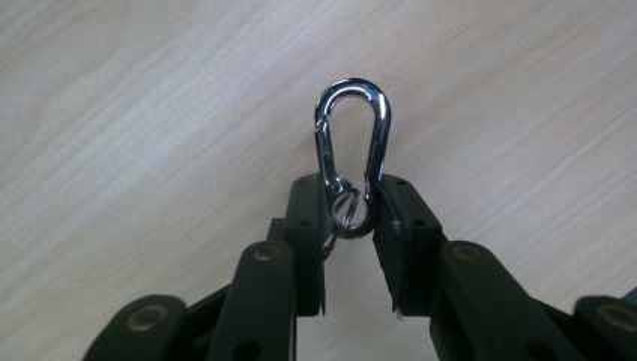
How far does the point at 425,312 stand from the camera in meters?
0.082

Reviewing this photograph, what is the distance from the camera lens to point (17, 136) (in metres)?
0.127

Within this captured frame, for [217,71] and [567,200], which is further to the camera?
[567,200]

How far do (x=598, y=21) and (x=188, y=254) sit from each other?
21.2 cm

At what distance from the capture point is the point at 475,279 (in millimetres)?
64

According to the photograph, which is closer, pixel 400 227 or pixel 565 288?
pixel 400 227

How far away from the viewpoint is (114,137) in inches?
5.18

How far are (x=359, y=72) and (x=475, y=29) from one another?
0.055 metres

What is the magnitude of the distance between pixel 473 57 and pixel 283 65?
84 millimetres

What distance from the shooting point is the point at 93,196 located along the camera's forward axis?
0.442ft

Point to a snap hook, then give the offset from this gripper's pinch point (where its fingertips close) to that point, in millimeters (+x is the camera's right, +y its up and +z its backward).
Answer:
[353,142], offset (6, 24, -30)

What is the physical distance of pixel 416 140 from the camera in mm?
147

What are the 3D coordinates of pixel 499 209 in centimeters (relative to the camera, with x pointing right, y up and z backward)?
(8.8, -1.4, -15.8)

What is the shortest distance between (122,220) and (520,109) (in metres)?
0.184

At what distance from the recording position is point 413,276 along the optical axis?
0.079m

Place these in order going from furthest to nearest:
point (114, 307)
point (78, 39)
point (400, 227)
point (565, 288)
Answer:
1. point (565, 288)
2. point (114, 307)
3. point (78, 39)
4. point (400, 227)

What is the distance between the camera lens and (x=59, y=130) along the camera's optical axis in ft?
0.422

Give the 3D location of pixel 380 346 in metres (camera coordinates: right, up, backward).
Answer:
(0.031, -0.084, -0.164)
